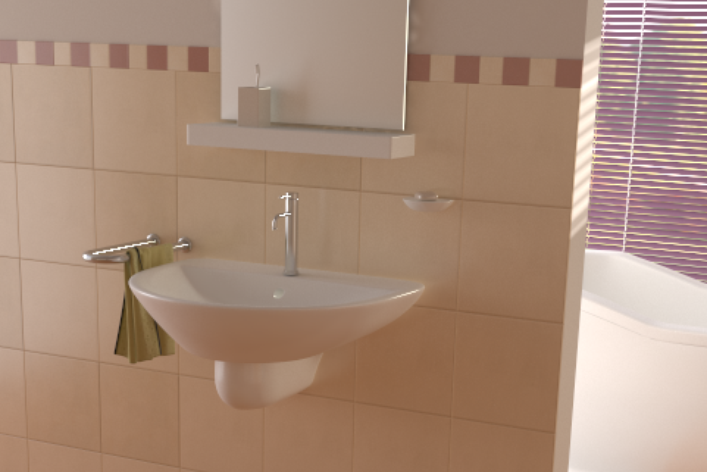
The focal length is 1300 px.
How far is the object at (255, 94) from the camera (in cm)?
317.0
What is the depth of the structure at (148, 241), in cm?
332.1
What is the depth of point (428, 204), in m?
3.061
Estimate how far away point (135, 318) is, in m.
3.287
